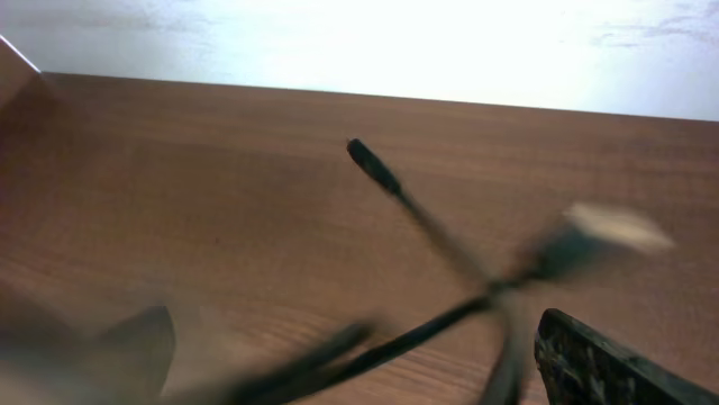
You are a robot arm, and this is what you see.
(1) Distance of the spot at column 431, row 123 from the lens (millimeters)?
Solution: 577
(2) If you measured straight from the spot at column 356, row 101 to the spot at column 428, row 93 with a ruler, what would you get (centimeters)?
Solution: 12.1
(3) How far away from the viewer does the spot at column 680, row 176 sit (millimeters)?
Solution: 469
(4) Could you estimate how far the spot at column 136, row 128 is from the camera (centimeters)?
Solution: 67.4
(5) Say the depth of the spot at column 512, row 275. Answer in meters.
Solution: 0.433
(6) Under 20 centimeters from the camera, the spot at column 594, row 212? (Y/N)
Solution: N
